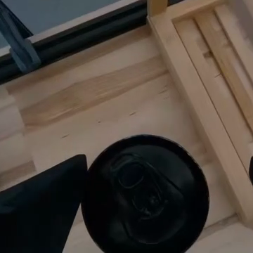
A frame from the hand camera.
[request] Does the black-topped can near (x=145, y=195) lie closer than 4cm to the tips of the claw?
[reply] Yes
